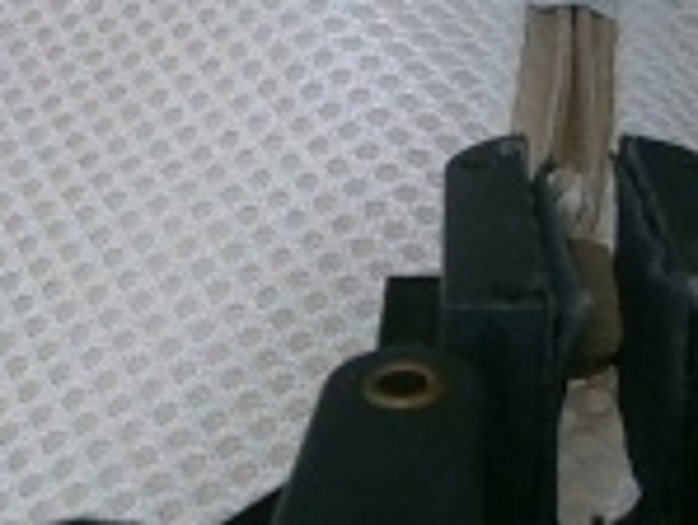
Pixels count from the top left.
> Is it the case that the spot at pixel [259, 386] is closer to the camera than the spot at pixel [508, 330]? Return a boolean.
false
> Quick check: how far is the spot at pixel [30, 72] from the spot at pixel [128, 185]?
About 0.024 meters.
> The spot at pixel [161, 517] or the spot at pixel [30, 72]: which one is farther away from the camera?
The more distant is the spot at pixel [30, 72].
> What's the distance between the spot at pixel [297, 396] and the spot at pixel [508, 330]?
Roughly 0.061 meters in a straight line.
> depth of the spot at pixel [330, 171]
Around 0.140 meters.
